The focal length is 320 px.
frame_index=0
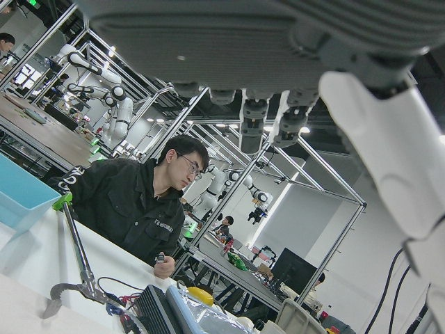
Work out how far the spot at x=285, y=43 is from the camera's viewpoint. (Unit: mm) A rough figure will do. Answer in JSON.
{"value_mm": 88}
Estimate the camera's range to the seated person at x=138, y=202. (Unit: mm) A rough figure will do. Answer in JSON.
{"value_mm": 1309}
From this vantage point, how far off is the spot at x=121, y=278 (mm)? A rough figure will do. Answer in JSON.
{"value_mm": 895}
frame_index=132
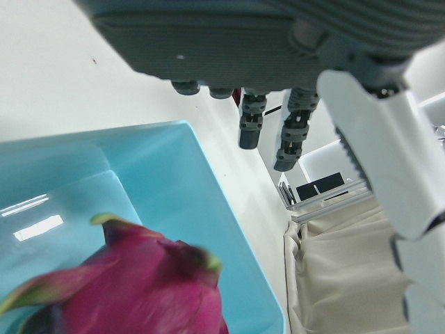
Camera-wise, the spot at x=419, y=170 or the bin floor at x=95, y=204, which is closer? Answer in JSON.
{"value": "spot at x=419, y=170"}
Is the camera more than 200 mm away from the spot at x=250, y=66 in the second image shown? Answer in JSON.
{"value": false}
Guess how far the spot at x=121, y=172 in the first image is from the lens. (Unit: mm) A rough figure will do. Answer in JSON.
{"value_mm": 1318}
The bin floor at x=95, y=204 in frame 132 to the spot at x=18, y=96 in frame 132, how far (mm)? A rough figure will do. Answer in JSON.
{"value_mm": 115}
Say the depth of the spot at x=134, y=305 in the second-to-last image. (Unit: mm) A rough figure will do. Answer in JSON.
{"value_mm": 758}
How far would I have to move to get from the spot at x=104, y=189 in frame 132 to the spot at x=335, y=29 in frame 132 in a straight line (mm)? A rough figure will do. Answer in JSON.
{"value_mm": 292}
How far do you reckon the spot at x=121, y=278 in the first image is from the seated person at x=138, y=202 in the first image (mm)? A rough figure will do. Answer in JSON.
{"value_mm": 449}
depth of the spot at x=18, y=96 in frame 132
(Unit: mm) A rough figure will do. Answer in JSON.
{"value_mm": 280}
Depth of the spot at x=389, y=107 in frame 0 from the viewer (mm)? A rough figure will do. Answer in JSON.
{"value_mm": 83}
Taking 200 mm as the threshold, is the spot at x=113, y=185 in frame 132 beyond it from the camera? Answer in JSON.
{"value": true}
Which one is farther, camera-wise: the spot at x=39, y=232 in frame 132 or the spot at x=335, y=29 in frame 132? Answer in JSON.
{"value": "spot at x=39, y=232 in frame 132"}
